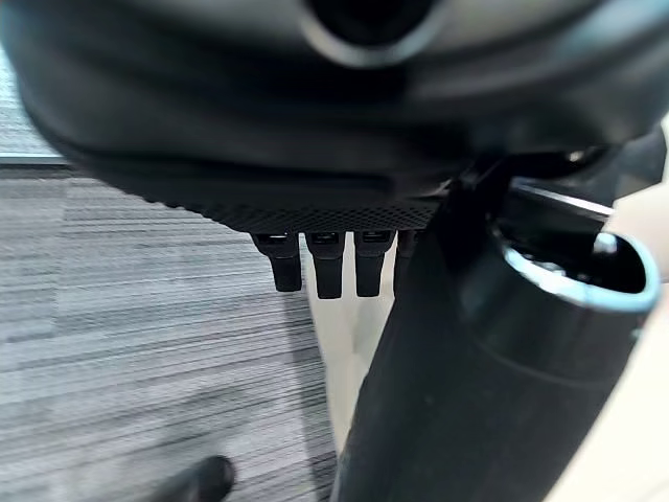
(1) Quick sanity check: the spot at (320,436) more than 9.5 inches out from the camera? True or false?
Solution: true
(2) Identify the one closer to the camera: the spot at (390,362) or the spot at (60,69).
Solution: the spot at (60,69)
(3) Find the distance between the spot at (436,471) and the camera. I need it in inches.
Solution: around 2.9 inches
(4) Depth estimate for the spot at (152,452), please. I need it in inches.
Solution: around 18.6 inches
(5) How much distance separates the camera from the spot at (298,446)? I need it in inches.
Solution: around 21.1 inches
